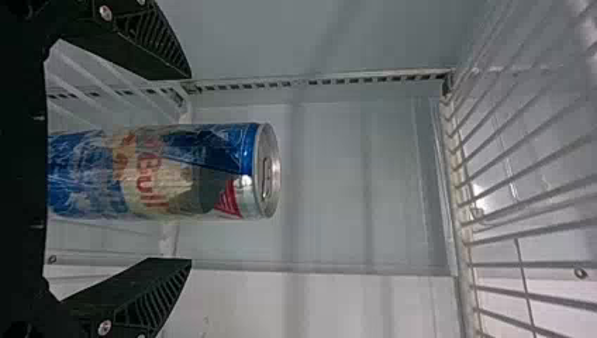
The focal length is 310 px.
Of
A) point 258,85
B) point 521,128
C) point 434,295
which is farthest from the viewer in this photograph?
point 258,85

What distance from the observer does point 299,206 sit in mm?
318

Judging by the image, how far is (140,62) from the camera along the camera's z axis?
142 millimetres

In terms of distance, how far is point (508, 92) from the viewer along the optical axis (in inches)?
7.32

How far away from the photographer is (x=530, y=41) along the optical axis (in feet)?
0.537

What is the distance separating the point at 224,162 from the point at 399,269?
0.708 feet

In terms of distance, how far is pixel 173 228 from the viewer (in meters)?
0.312

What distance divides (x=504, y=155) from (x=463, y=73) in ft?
0.340

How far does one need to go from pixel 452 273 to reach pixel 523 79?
17.6 centimetres

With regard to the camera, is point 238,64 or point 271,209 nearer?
point 271,209

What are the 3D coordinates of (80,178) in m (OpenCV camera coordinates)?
(-0.112, 0.005, 0.153)

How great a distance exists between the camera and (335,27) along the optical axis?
24.9 cm

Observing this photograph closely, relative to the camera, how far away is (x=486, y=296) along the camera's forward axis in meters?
0.229

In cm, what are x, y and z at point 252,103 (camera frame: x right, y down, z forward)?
(-5.8, -7.4, 35.1)

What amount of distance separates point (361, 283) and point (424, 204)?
0.331ft

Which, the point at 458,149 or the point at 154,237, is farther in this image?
the point at 154,237

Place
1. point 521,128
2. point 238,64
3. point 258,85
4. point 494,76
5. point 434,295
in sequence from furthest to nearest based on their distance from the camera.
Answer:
point 258,85, point 238,64, point 434,295, point 494,76, point 521,128

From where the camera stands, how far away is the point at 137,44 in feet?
0.413

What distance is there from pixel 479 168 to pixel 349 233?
0.130 metres

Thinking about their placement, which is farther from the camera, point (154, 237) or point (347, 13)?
point (154, 237)

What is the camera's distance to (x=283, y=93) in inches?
13.22

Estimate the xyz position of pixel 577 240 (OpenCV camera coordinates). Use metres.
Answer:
(0.239, 0.063, 0.263)

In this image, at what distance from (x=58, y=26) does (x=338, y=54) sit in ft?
0.765
